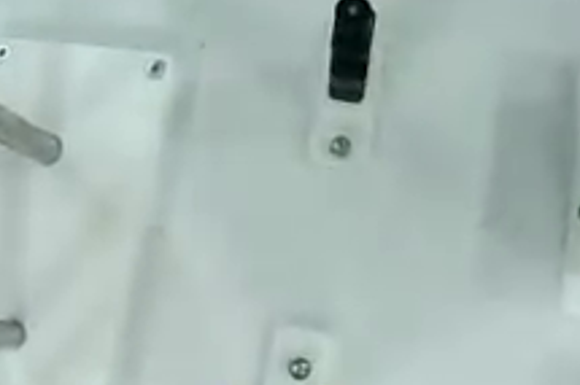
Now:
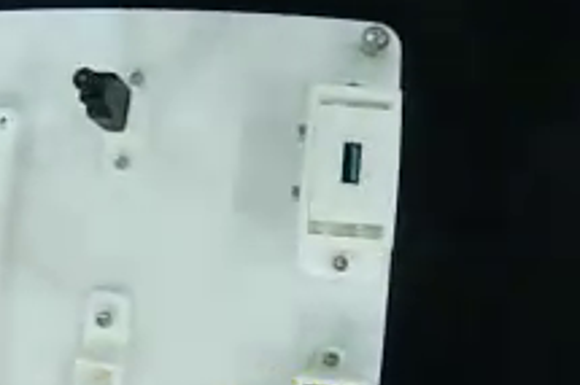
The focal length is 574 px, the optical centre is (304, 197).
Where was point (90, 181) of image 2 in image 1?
[288, 168]
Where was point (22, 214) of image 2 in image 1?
[176, 205]
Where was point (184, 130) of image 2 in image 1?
[423, 112]
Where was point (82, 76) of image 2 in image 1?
[347, 13]
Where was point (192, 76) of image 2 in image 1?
[431, 42]
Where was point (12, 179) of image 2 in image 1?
[162, 154]
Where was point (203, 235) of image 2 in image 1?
[447, 256]
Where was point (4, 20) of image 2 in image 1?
out of view
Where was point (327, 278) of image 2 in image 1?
out of view
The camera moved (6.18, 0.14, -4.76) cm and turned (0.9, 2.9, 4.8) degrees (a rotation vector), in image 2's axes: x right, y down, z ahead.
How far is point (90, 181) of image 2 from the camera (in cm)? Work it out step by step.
In image 1: (288, 168)
Lens distortion: too large to triangulate
Estimated depth ≈ 18.9 cm
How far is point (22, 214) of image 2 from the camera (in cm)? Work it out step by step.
In image 1: (176, 205)
Lens distortion: too large to triangulate
Estimated depth ≈ 18.7 cm
